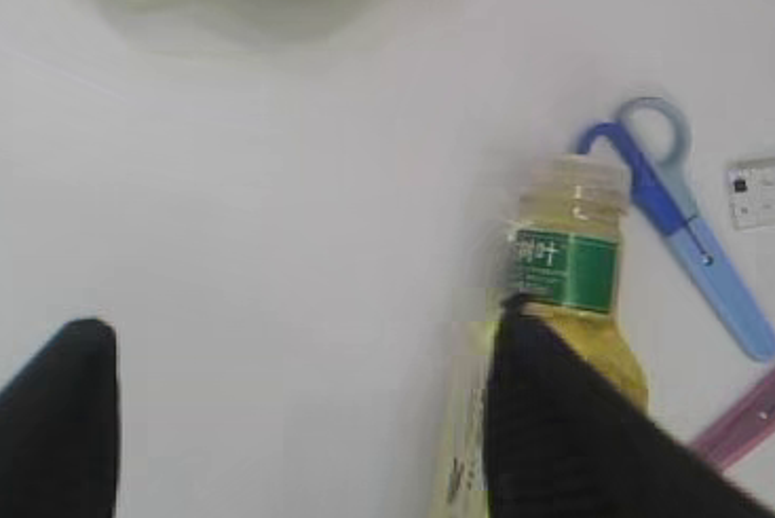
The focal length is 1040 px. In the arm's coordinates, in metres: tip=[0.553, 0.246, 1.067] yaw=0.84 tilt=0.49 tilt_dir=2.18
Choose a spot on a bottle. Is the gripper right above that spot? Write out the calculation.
Bottle: at (566, 231)
Where the gripper would land: (198, 272)
Gap right in the image ≈ 0.138 m
Gap up in the image ≈ 0.019 m
Image right, in the arm's axes = (cos(yaw), sin(yaw)) = (cos(0.84), sin(0.84)) = (0.667, 0.745)
Image up, in the arm's axes = (-sin(yaw), cos(yaw)) = (-0.745, 0.667)
Move = gap right * image right + gap up * image up = 0.138 * (0.667, 0.745) + 0.019 * (-0.745, 0.667) = (0.078, 0.115) m
Goal = tip + move = (0.553, 0.246) + (0.078, 0.115) = (0.631, 0.361) m
Distance to move = sqrt(0.078^2 + 0.115^2) = 0.139 m
Lined up (within 0.02 m)? 0.139 >= 0.02, so no
